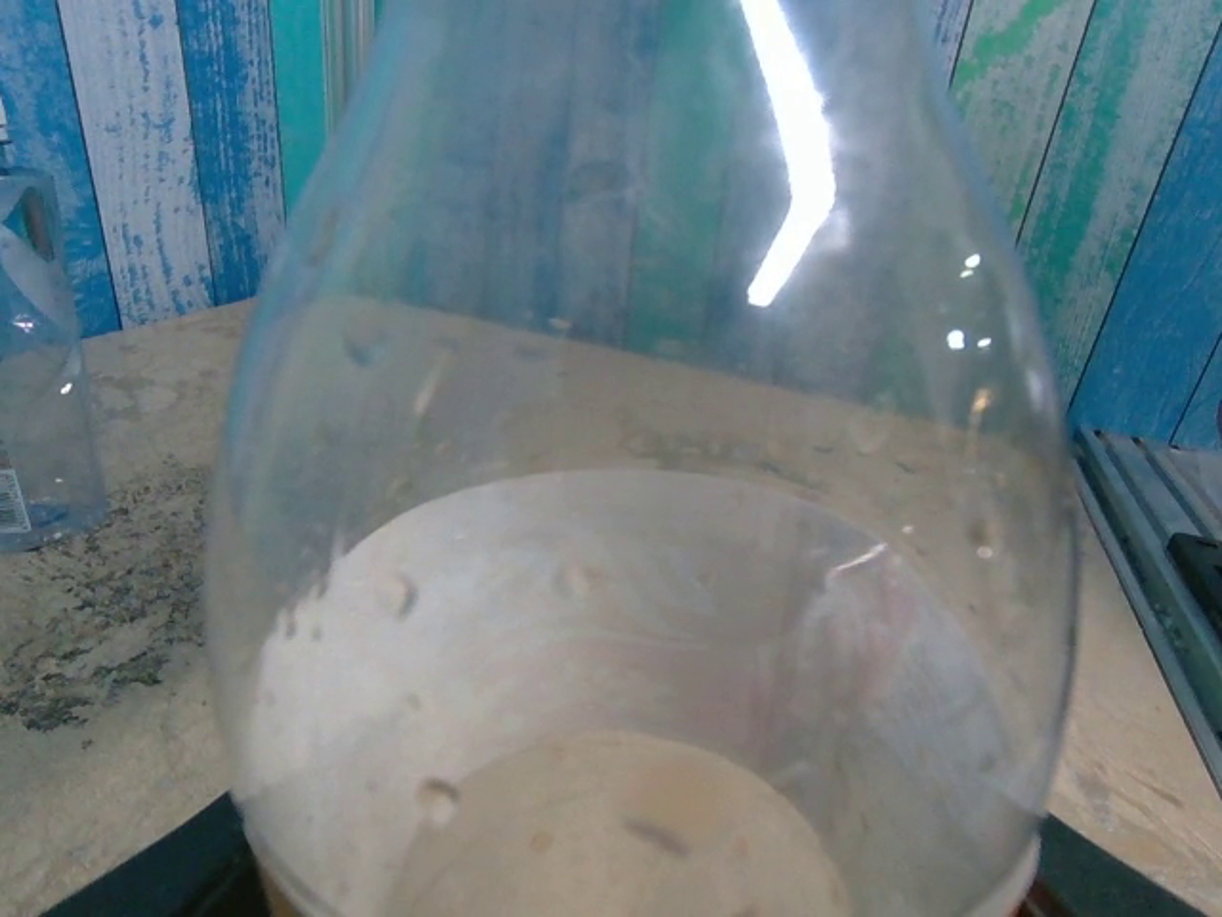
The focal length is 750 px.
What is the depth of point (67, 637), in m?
0.278
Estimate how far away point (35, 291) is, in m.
0.296
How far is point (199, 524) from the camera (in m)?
0.354
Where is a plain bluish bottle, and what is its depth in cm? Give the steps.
Location: (52, 495)
Opposite edges: (52, 182), (52, 539)
Apparent span = 539 - 182 = 357 px
Real span ≈ 15.1 cm
Depth = focal length × real span / apparent span = 750 × 15.1 / 357 = 31.7 cm
